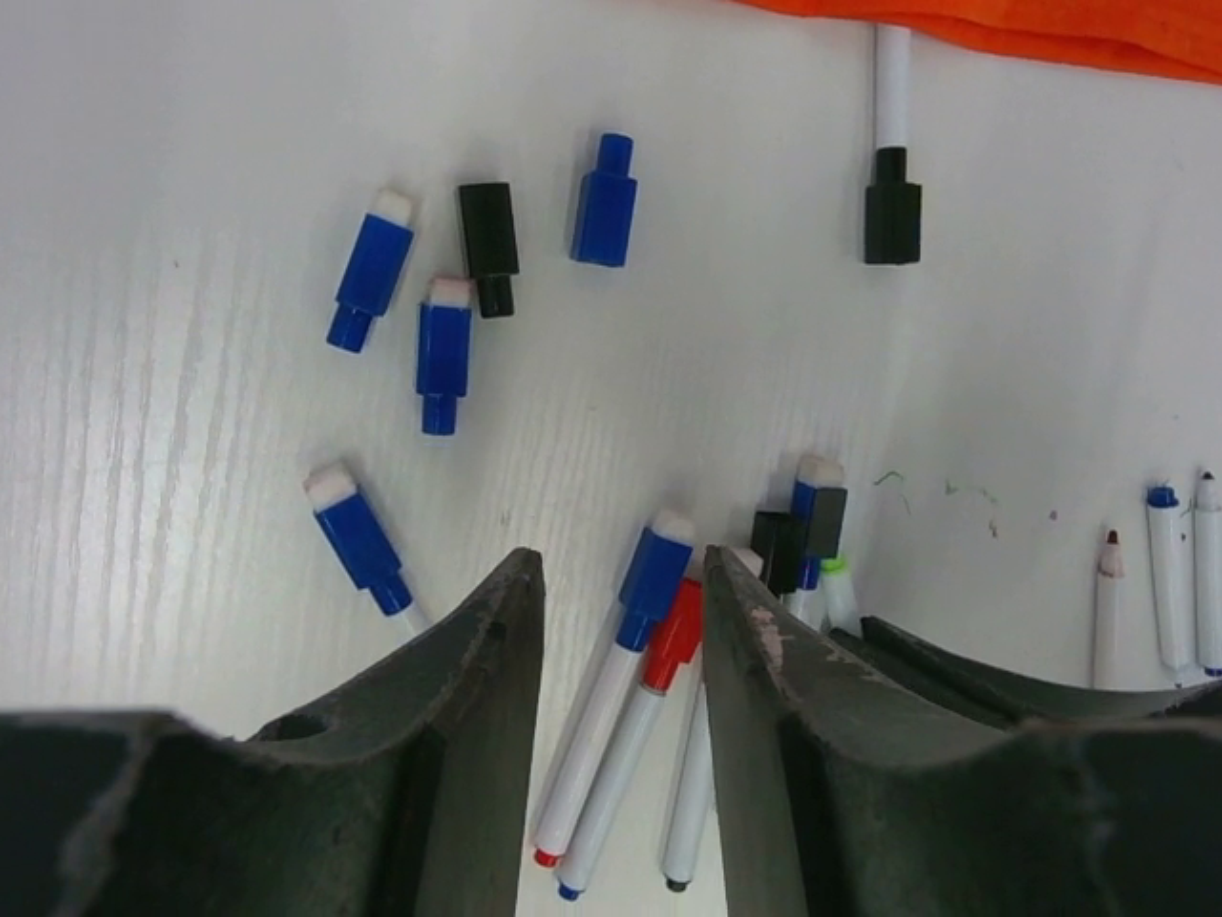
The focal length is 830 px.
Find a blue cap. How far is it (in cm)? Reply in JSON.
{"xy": [604, 218], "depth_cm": 21.5}
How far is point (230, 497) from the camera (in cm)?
20.8
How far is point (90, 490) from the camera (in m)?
0.198
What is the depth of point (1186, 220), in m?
0.289
